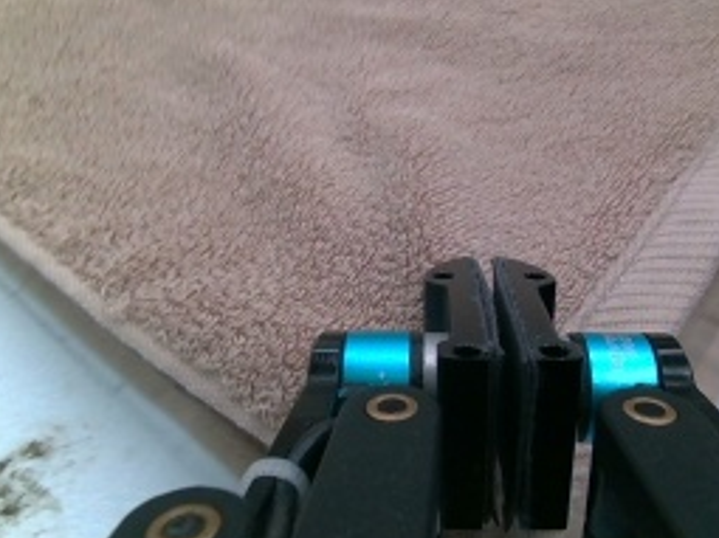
closer: the surface at [122, 32] or the surface at [351, 139]:
the surface at [351, 139]
distance from the surface at [283, 280] to the surface at [351, 139]:
0.054 m
estimated 3D distance, the surface at [455, 223] to the surface at [630, 74]:
0.094 m
viewer distance to the surface at [630, 74]:
0.204 m
the surface at [148, 429] distance from viewpoint:
0.155 m
